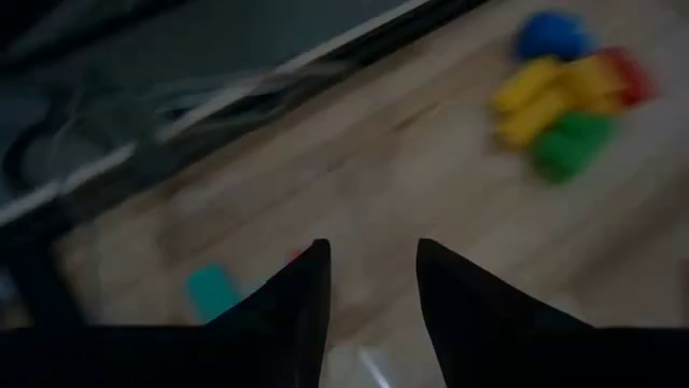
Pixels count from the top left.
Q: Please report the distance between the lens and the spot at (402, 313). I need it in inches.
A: That's 10 in.
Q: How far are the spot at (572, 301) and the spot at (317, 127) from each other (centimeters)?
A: Best guess: 25 cm.
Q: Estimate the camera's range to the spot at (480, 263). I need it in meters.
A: Depth: 0.28 m.
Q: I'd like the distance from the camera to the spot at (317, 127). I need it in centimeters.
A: I'd say 30 cm.
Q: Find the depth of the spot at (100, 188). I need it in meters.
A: 0.26 m.
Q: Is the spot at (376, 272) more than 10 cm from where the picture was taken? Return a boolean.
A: True
